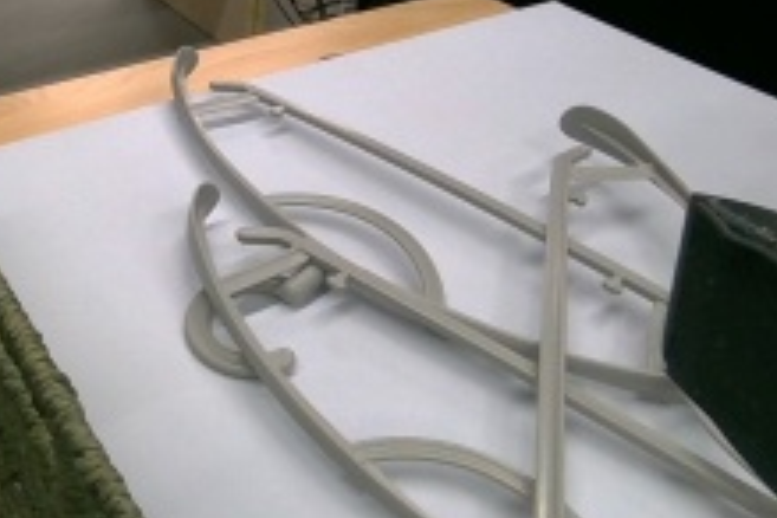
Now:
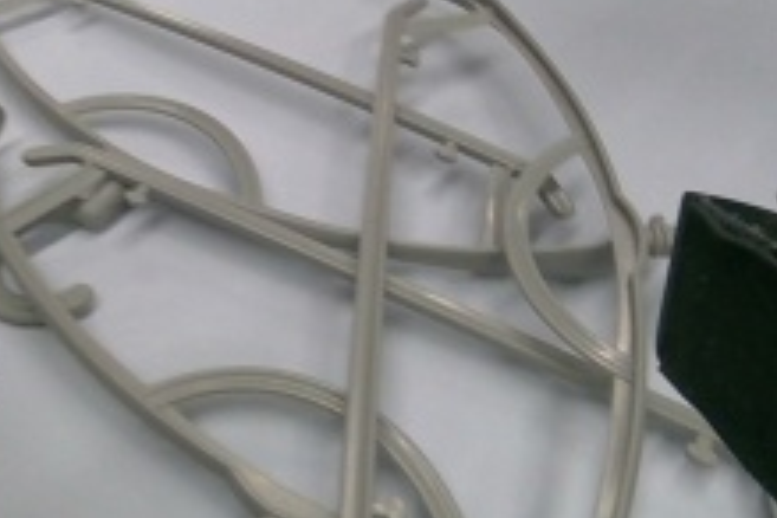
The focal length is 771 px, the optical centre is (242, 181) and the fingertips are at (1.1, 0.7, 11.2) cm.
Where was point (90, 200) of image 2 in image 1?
[292, 279]
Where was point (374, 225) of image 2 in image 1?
[554, 336]
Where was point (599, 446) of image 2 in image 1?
out of view
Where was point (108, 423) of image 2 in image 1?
[311, 473]
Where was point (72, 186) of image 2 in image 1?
[279, 265]
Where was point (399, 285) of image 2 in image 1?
[576, 393]
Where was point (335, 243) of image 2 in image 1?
[515, 348]
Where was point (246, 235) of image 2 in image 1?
[434, 330]
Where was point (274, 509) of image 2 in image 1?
out of view
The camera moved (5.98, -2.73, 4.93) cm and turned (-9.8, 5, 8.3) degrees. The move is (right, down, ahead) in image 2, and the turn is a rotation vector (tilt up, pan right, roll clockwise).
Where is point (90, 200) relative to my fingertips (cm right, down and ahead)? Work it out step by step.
Same point in image 1: (292, 279)
Lens distortion: small
With the camera's turn undone = (292, 279) rotated by (9.8, -5, -8.3) degrees = (229, 144)
Shift in x = 229 - 90 = 139 px
Pixels from centre = 229 - 242 = -13 px
Depth = (focal length * move right - pixels from centre * move ahead) / shift = (771 * 5.98 - (-13) * 4.93) / 139 = (4610.58 - (-64.09)) / 139 = 4674.67 / 139 = 33.6 cm
Right of the camera = (x - centre x) * depth / focal length = (90 - 242) * 33.6 / 771 = -6.6 cm
Down from the camera = (y - centre y) * depth / focal length = (200 - 181) * 33.6 / 771 = 0.8 cm
From the fingertips = (right, down, depth) - fingertips = (-6.6, 0.8, 33.6) - (1.1, 0.7, 11.2) = (-7.7, 0.1, 22.4) cm
Between the fingers? no
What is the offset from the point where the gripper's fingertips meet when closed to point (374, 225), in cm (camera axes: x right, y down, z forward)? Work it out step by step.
Same point in image 1: (554, 336)
Lens distortion: small
With the camera's turn undone = (554, 336) rotated by (9.8, -5, -8.3) degrees = (483, 160)
Shift in x = 483 - 374 = 109 px
Pixels from centre = 483 - 242 = 241 px
Depth = (focal length * move right - pixels from centre * move ahead) / shift = (771 * 5.98 - 241 * 4.93) / 109 = (4610.58 - 1188.13) / 109 = 3422.45 / 109 = 31.4 cm
Right of the camera = (x - centre x) * depth / focal length = (374 - 242) * 31.4 / 771 = 5.4 cm
Down from the camera = (y - centre y) * depth / focal length = (225 - 181) * 31.4 / 771 = 1.8 cm
From the fingertips = (right, down, depth) - fingertips = (5.4, 1.8, 31.4) - (1.1, 0.7, 11.2) = (4.3, 1.1, 20.2) cm
Between the fingers? no
